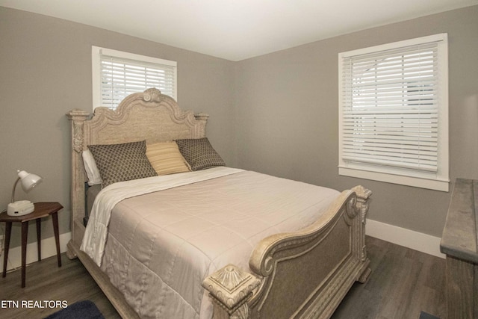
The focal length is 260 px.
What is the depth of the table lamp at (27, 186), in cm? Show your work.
Edges: (25, 170), (12, 216)
Real size ≈ 39.2 cm
Apparent size = √((25 − 12)² + (216 − 170)²) = 48 px
Distance = focal length × real size ÷ apparent size = 260 × 39.2 ÷ 48 = 212.3 cm
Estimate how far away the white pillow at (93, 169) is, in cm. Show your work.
Edges: (87, 148), (95, 185)
Real size ≈ 37.0 cm
Apparent size = √((95 − 87)² + (185 − 148)²) = 38 px
Distance = focal length × real size ÷ apparent size = 260 × 37.0 ÷ 38 = 253.2 cm
